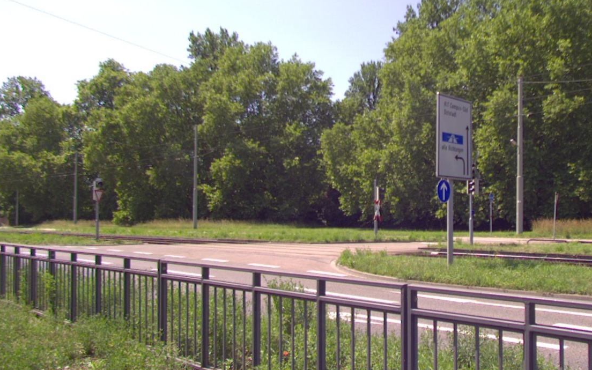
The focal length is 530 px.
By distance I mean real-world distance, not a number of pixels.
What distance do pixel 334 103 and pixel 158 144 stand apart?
76.7 feet

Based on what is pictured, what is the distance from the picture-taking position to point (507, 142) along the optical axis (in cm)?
4129

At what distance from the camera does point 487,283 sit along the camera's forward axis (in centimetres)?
1138

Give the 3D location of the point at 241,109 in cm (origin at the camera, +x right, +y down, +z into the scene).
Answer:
(-652, -893, 6764)

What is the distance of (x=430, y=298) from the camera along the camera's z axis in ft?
34.2

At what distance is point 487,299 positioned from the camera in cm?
1042

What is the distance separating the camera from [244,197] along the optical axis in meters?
66.7

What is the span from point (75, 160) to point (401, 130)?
156 feet

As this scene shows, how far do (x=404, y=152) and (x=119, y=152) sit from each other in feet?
129

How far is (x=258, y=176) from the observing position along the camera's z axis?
227 feet

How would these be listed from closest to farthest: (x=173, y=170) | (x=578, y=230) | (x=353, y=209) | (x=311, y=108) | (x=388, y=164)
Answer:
1. (x=578, y=230)
2. (x=388, y=164)
3. (x=353, y=209)
4. (x=173, y=170)
5. (x=311, y=108)

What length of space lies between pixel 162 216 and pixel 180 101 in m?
16.2

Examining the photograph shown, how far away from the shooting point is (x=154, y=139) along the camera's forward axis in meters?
71.2

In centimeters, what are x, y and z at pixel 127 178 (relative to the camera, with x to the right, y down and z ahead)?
(-2078, -74, 7086)

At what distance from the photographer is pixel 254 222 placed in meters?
65.8

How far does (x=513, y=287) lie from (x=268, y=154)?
6815cm

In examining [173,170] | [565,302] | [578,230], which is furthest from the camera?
[173,170]

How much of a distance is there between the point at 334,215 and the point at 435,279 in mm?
55618

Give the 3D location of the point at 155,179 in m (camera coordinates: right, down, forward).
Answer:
(-16.69, -0.58, 67.72)

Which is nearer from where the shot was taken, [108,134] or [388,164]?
[388,164]

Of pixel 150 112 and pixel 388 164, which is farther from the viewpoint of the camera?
pixel 150 112

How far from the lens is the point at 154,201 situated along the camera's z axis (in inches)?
2807

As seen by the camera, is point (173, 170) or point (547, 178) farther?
point (173, 170)
